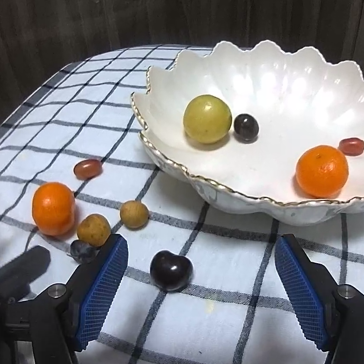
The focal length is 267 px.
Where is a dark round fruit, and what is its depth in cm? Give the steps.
Pixel: (246, 128)
Endpoints: (246, 113), (246, 143)
Apparent size = 143 − 113 = 30 px
Actual size ≈ 3.0 cm
Depth = focal length × actual size ÷ apparent size = 267 × 3.0 ÷ 30 = 26.7 cm
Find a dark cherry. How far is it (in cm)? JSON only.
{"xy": [170, 270], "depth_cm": 16.0}
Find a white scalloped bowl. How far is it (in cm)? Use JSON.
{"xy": [284, 209], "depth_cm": 14.7}
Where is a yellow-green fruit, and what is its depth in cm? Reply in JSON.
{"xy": [207, 119], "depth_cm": 24.5}
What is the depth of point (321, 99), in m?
0.31
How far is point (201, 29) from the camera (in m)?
0.70
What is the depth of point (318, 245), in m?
0.19
